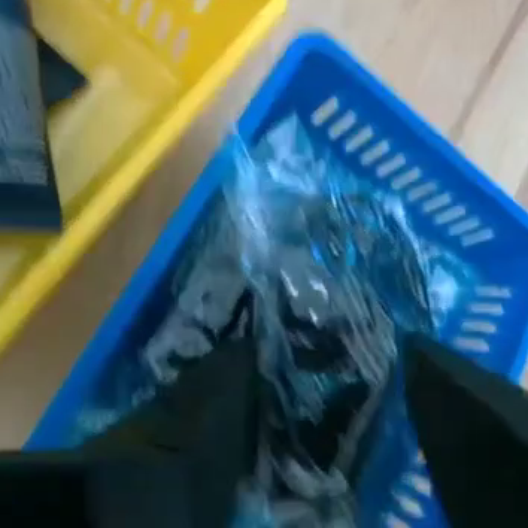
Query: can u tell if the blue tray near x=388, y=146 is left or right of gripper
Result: To reach the blue tray near x=388, y=146, the hand has to go right.
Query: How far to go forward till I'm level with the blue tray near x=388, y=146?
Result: The forward distance from the fingertips along the approach axis to the blue tray near x=388, y=146 is 5.7 centimetres.
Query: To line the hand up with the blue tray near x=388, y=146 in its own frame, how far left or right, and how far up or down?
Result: To line the gripper up with the blue tray near x=388, y=146 in its own frame, it should move 2.4 centimetres to the right and 3.9 centimetres up.
